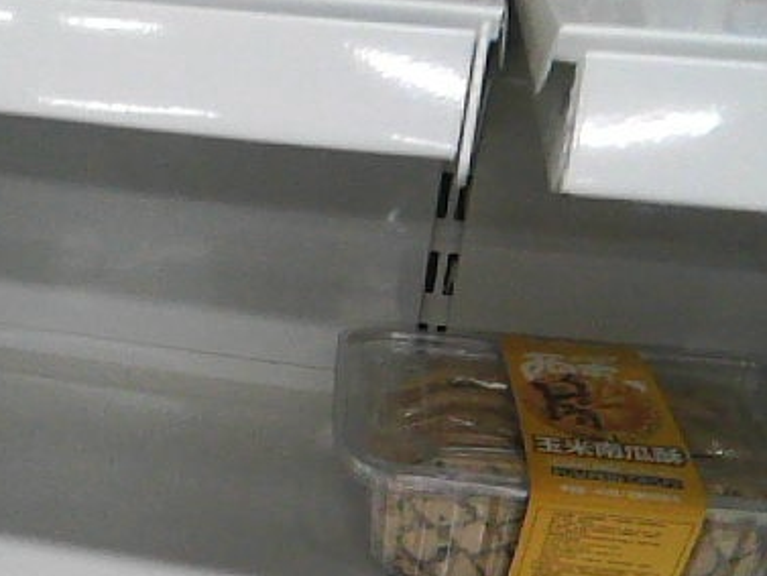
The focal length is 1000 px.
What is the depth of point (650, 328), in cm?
61.0
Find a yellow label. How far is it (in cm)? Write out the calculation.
Location: (619, 497)
Endpoints: (529, 481), (702, 484)
Size in pixels = sqrt((702 - 529)^2 + (484 - 481)^2) = 173 px
Real size: about 7.4 cm
Depth = focal length * real size / size in pixels = 1000 * 7.4 / 173 = 42.8 cm
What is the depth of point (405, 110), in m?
0.231
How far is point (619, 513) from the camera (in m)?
0.431
